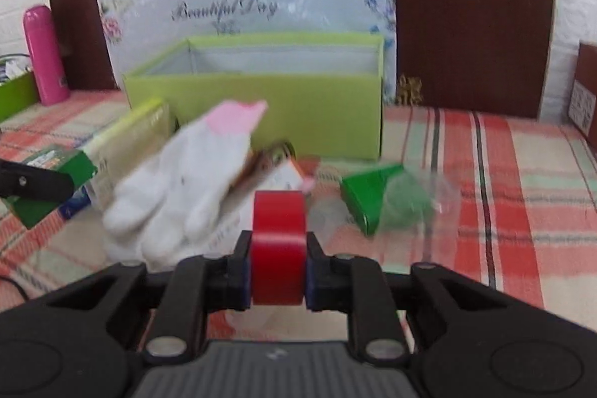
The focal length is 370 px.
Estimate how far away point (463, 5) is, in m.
0.394
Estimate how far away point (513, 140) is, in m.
0.360
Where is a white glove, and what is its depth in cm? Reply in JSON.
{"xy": [175, 192], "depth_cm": 23.7}
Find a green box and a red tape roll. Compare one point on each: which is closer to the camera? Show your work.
Green box: at (320, 83), depth ≈ 33.1 cm
Red tape roll: at (278, 250), depth ≈ 11.1 cm
Comparison: 11.1 < 33.1
Closer: red tape roll
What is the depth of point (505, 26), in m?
0.384
